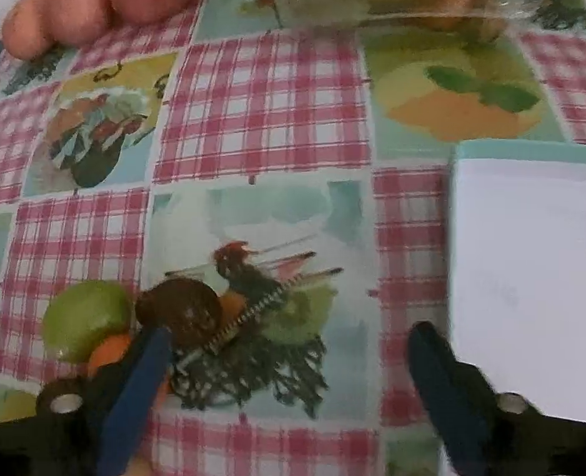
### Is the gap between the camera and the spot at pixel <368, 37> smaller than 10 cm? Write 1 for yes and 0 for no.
0

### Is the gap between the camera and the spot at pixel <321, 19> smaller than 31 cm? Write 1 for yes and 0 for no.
1

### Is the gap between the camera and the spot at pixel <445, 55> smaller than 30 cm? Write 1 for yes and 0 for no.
1

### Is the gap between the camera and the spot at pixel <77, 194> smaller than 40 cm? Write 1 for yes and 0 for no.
1

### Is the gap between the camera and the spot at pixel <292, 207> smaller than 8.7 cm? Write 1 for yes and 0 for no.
0

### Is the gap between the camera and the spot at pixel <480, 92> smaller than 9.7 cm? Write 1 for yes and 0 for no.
0

